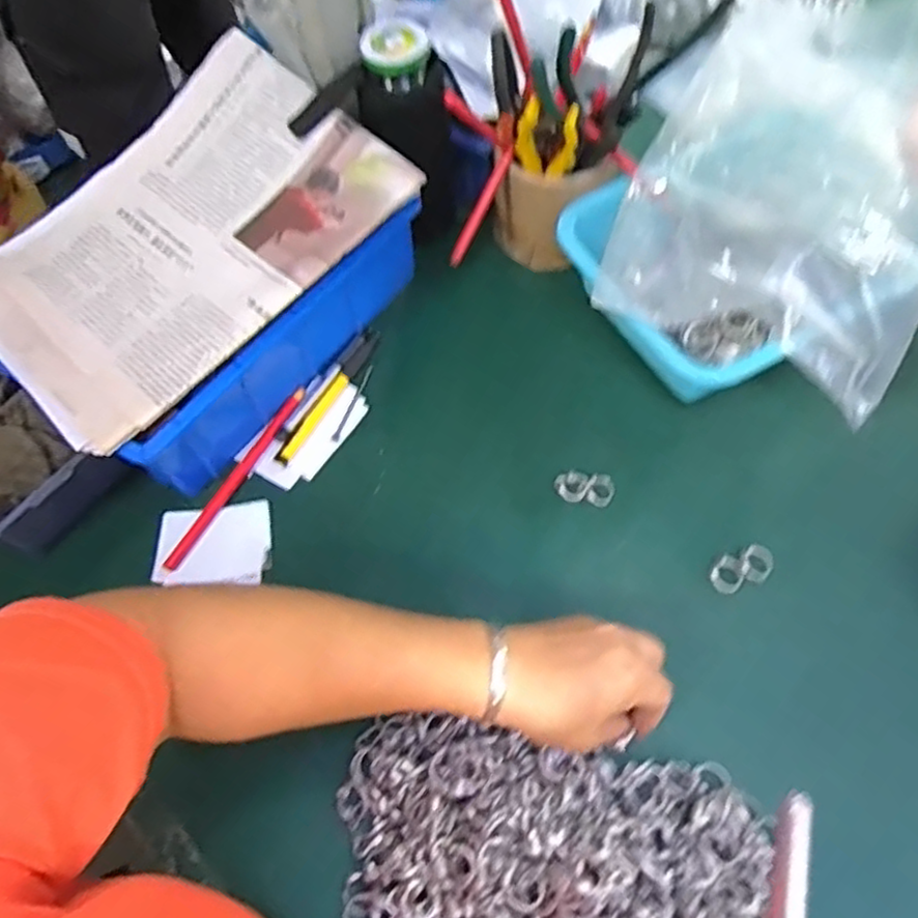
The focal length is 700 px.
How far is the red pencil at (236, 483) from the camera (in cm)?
52.4
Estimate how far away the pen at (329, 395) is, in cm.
55.7
